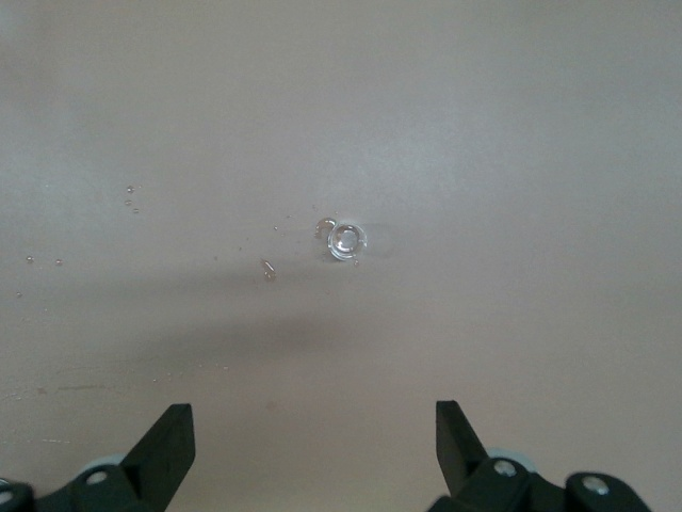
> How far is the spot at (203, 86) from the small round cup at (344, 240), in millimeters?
Just about 289 millimeters.
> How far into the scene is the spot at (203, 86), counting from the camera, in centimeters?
It's roughly 56.6 centimeters from the lens.
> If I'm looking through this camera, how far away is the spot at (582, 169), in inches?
I'd estimate 23.1 inches.
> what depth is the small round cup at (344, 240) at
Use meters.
It's about 0.595 meters away.
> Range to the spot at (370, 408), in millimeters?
About 625 millimeters.
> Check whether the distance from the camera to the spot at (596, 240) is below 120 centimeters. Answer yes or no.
yes
